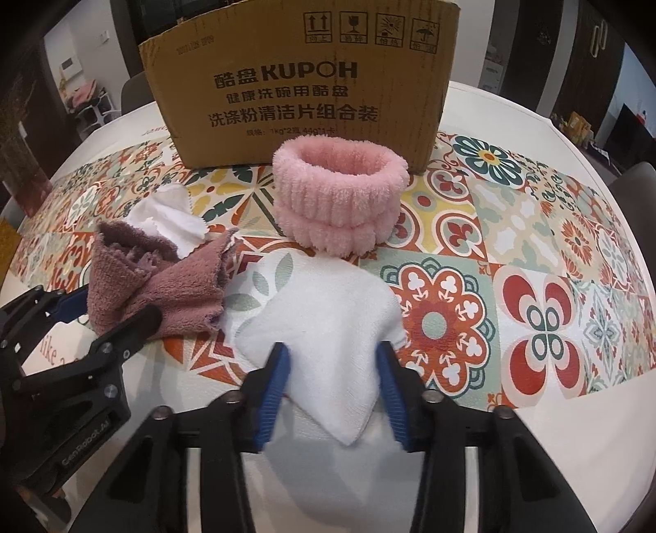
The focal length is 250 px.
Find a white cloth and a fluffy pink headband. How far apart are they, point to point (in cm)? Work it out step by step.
White cloth: at (333, 310), depth ≈ 13.5 cm
Fluffy pink headband: at (338, 189), depth ≈ 11.7 cm
Offset across the image ≈ 6.0 cm
Depth offset = 13.5 − 11.7 = 1.8 cm
Distance = √(offset across the image² + depth offset²) = √(6.0² + 1.8²) = 6.3 cm
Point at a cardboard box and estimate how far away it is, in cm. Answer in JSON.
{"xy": [247, 76], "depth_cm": 12.5}
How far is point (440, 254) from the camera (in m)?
0.156
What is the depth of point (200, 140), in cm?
17.6
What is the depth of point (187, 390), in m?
0.117
